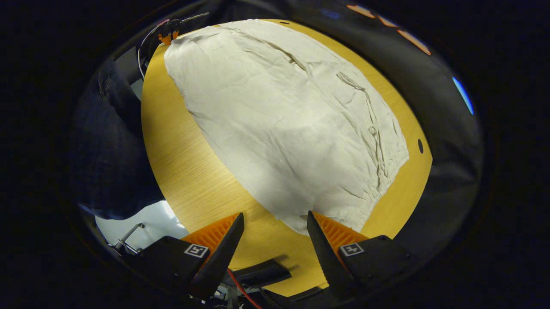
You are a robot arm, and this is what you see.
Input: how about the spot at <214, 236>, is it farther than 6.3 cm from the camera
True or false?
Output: true
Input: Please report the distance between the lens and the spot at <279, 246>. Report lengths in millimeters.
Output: Estimated at 162 mm.
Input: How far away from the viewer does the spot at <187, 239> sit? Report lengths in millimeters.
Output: The depth is 78 mm.
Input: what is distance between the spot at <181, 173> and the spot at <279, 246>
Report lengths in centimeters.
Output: Roughly 17.8 cm.
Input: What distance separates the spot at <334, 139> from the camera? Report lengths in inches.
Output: I'd say 7.6 in.
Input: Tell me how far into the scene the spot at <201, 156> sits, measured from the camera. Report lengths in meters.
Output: 0.165 m.
